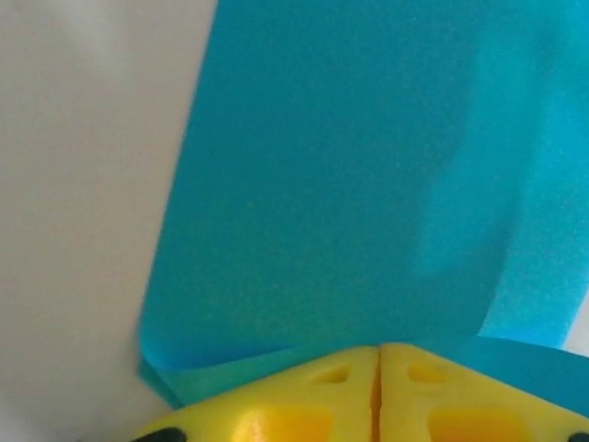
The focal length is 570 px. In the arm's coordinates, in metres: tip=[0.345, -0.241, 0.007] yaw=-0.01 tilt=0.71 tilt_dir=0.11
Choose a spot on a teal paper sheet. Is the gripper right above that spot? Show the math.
Teal paper sheet: pixel (450, 42)
Where the gripper would land: (375, 373)
Gap right in the image ~ 0.010 m
Gap up in the image ~ 0.054 m
Image right, in the arm's axes = (cos(yaw), sin(yaw)) = (cos(-0.01), sin(-0.01)) = (1.000, -0.010)
Image up, in the arm's axes = (-sin(yaw), cos(yaw)) = (0.010, 1.000)
Move = gap right * image right + gap up * image up = 0.010 * (1.000, -0.010) + 0.054 * (0.010, 1.000) = (0.011, 0.054) m
New position = tip + move = (0.345, -0.241) + (0.011, 0.054) = (0.356, -0.187) m
Length of the move = sqrt(0.011**2 + 0.054**2) = 0.055 m
Lined up (within 0.02 m)? 0.055 >= 0.02, so no
